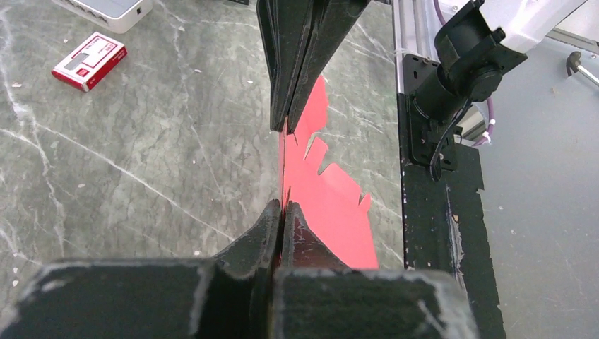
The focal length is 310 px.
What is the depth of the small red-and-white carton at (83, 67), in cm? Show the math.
Real span ~ 7.3 cm
Edge pixels: (68, 83), (112, 39)
Span in the image = sqrt((112 - 68)**2 + (83 - 39)**2) = 62 px
Distance from the camera = focal length * real span / span in the image = 310 * 7.3 / 62 = 36.5 cm
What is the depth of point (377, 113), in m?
0.43
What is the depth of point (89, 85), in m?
0.33
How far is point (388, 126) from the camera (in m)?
0.42
